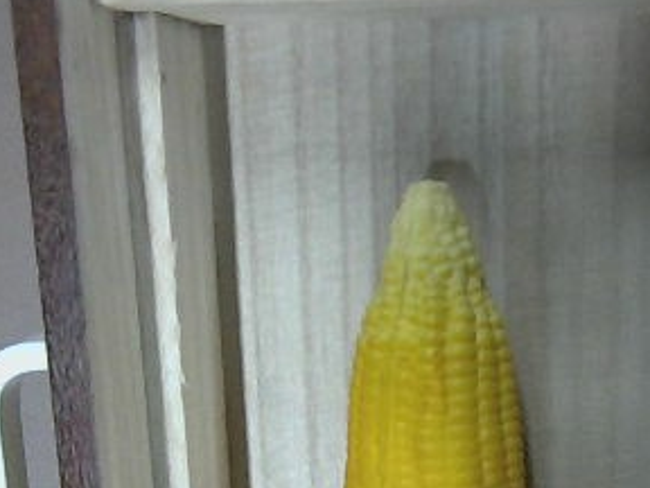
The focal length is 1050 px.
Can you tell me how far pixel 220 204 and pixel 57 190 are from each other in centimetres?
6.6

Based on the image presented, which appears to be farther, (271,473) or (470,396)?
(271,473)

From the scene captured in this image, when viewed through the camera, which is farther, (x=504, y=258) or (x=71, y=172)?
(x=504, y=258)

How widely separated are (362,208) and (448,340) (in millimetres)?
48

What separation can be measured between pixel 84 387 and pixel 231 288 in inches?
2.65

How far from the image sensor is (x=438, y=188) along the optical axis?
0.263 metres

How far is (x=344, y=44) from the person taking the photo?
276 mm

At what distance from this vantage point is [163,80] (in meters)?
0.248

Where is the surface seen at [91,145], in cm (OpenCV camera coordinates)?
(-4.7, -2.0, 22.5)

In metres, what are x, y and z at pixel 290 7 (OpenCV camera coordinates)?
(-0.007, -0.050, 0.233)

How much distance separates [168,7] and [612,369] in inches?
5.68

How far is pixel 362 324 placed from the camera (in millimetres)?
267

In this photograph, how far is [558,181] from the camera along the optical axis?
0.896 ft

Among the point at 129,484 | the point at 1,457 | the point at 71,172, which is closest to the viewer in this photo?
the point at 71,172

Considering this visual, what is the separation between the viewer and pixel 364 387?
0.846 feet

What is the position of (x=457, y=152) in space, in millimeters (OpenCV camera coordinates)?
(35, -24, 276)

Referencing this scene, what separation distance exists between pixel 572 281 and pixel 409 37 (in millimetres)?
76

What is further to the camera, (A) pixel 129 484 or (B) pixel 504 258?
(B) pixel 504 258

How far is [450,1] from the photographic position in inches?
8.93

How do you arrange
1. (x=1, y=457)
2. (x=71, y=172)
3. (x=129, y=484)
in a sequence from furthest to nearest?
(x=1, y=457) → (x=129, y=484) → (x=71, y=172)

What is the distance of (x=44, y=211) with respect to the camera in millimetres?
221

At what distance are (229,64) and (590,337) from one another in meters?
0.118

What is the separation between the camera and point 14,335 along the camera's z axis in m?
0.431
